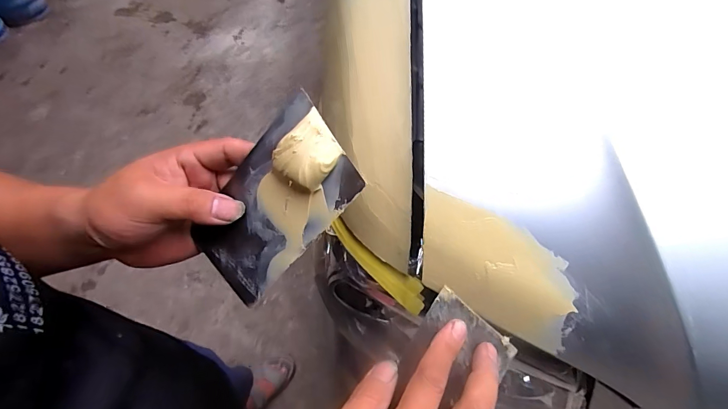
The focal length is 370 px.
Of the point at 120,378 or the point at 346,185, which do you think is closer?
the point at 346,185

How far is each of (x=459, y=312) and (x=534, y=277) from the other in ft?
0.19

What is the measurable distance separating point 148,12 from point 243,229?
2666 millimetres

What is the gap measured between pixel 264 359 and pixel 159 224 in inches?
44.63

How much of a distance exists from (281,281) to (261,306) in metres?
0.12

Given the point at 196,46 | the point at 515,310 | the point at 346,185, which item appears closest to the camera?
the point at 346,185

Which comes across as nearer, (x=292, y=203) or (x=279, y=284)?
(x=292, y=203)

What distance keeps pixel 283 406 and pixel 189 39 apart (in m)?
2.08

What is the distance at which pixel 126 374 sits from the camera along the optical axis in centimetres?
28.3

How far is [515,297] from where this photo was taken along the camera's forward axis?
0.25m

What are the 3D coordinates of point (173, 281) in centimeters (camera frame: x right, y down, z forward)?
(-68.4, 27.7, 137.6)

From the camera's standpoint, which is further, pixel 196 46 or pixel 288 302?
pixel 196 46

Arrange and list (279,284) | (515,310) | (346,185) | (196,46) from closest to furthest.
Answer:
(346,185), (515,310), (279,284), (196,46)

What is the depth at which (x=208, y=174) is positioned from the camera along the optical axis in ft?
0.88

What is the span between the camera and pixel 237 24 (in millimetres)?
2311

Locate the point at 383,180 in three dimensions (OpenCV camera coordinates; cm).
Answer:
(1.6, -1.9, 29.2)

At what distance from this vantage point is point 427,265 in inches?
10.47

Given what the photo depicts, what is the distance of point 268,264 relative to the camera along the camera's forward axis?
0.26 metres

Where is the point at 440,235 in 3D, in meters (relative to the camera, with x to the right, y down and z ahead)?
(0.053, 0.021, 0.257)

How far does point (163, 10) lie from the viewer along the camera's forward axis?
2.34 m

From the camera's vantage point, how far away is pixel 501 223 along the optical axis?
24.7 centimetres

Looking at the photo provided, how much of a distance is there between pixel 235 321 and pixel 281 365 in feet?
0.79

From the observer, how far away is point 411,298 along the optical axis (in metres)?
0.32
